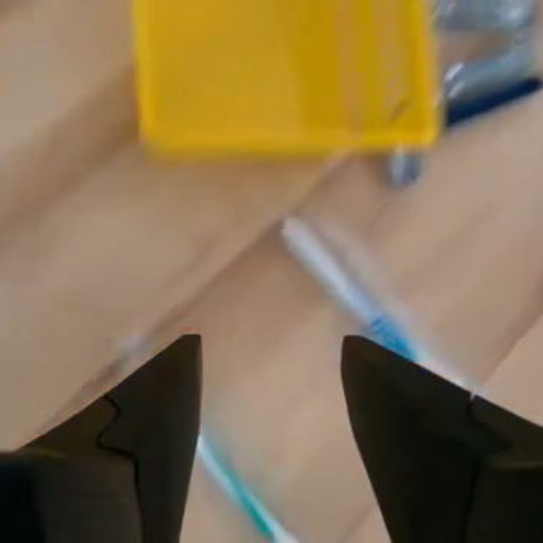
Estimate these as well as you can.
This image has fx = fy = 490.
[INFO] left/right shift for the pale-blue toothbrush @ (344, 284): 0.041m to the right
[INFO] depth of the pale-blue toothbrush @ (344, 284): 0.221m
